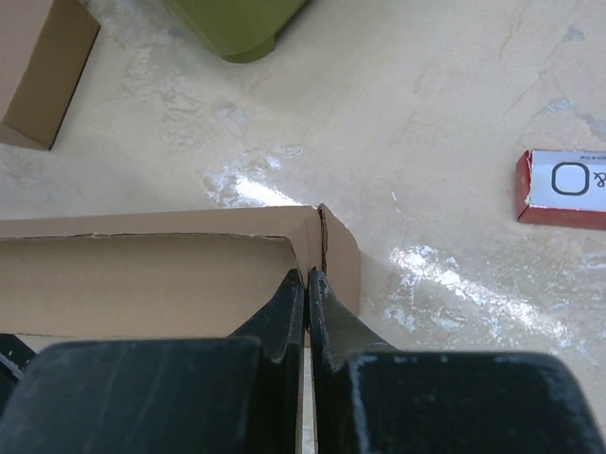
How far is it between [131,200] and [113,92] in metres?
0.154

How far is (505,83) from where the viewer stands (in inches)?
13.27

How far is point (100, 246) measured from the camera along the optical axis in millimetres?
174

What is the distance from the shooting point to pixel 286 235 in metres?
0.128

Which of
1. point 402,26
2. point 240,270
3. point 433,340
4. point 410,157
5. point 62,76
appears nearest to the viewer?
point 240,270

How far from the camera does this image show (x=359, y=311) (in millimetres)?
333

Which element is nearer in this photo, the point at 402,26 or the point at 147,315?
the point at 147,315

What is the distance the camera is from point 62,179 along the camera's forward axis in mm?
466

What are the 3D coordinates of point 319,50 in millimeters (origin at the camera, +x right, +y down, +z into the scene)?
(10, -196, 398)

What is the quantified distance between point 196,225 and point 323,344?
0.275 ft

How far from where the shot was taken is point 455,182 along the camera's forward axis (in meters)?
0.332

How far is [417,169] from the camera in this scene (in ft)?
1.129

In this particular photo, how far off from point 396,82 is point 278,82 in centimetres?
12.6

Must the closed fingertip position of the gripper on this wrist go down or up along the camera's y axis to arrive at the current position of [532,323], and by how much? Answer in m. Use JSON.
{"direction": "down", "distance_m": 0.054}

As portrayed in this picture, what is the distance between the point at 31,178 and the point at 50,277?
1.281 feet

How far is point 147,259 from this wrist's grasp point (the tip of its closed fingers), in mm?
76

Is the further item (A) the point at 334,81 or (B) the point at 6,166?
(B) the point at 6,166

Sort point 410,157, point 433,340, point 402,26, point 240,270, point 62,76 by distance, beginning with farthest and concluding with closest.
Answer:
1. point 62,76
2. point 402,26
3. point 410,157
4. point 433,340
5. point 240,270

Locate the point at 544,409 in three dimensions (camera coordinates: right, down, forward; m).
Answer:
(0.019, 0.014, 0.030)

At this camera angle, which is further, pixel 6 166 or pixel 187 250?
pixel 6 166

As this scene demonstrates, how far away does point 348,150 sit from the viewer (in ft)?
1.202

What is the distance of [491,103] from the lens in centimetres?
33.7

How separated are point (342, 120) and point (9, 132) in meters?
0.405

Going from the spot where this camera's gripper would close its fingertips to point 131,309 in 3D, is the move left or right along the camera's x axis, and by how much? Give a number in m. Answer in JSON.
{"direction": "left", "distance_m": 0.082}

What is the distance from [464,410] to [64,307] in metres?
0.206

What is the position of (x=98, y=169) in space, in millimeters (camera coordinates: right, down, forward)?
(-260, -77, 452)

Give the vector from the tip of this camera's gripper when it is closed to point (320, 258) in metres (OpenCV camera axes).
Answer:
(0.006, -0.007, 0.015)
